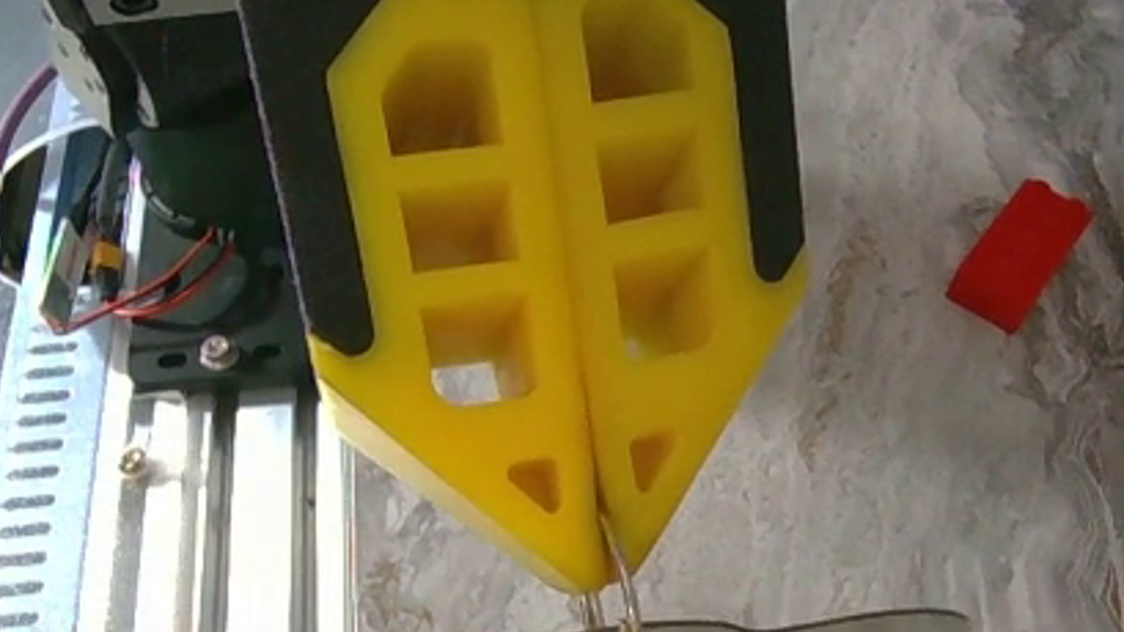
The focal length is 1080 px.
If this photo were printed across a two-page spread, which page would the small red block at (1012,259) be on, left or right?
right
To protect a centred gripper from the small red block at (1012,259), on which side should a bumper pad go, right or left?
right
